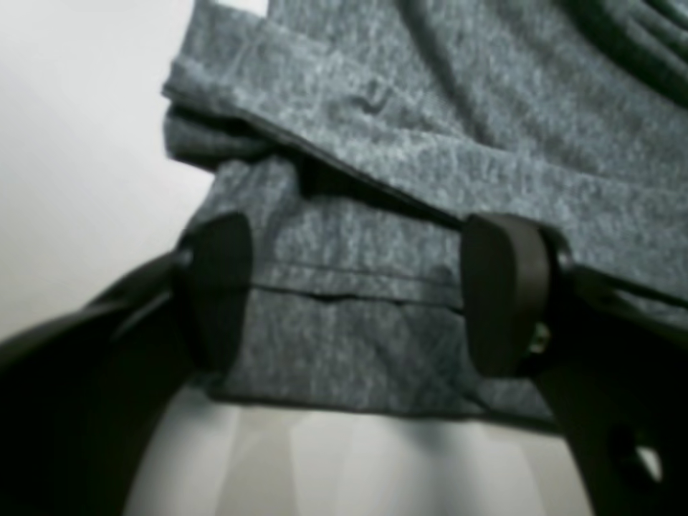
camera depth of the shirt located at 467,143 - 0.15 m.
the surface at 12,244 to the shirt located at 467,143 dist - 0.16 m.
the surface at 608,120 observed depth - 0.18 m.
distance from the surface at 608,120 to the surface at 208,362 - 0.20 m.
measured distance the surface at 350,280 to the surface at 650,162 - 0.16 m.
